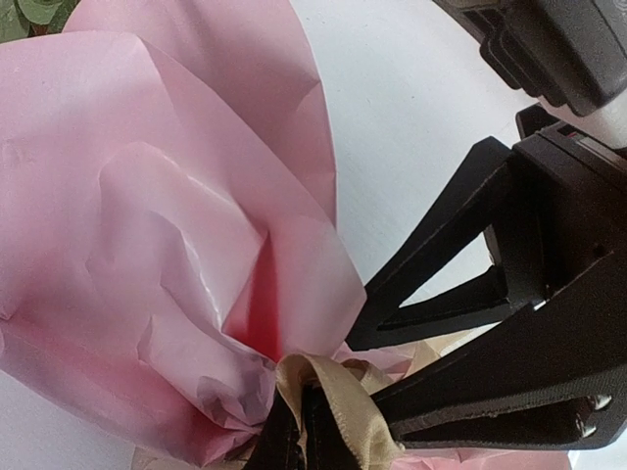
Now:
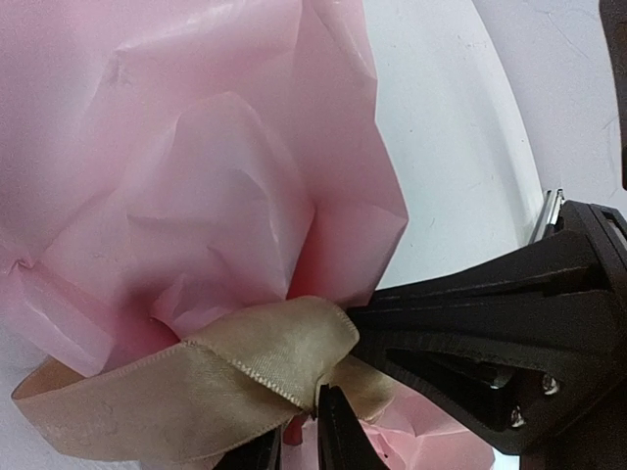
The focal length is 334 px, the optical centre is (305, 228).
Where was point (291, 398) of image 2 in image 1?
moved
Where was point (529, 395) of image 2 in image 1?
on the gripper
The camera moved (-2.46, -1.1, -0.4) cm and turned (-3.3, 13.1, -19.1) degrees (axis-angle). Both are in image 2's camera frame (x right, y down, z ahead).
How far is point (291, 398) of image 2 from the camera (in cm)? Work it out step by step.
In image 1: it moved, so can't triangulate
Depth ≈ 7.1 cm
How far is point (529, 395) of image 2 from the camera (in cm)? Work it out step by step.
In image 1: it moves with the camera, so can't triangulate
Depth ≈ 7.0 cm
